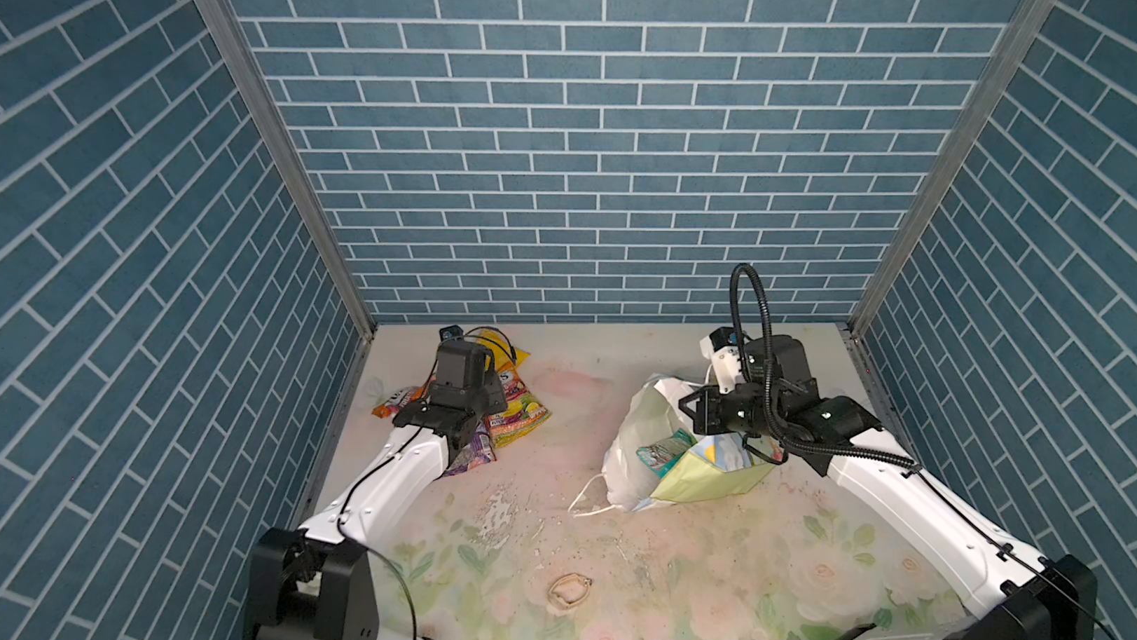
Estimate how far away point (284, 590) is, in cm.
46.7
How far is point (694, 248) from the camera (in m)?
1.110
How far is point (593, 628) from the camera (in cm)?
81.4
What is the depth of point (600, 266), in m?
1.156
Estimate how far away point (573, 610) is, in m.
0.826
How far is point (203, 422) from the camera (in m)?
0.752
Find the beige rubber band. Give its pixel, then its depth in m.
(558, 603), 0.820 m
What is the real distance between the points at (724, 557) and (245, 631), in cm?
69.2
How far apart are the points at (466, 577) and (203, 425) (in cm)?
46.1
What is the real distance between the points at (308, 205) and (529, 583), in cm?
83.2
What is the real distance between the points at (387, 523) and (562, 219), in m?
0.737
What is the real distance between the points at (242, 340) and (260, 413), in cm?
13.2
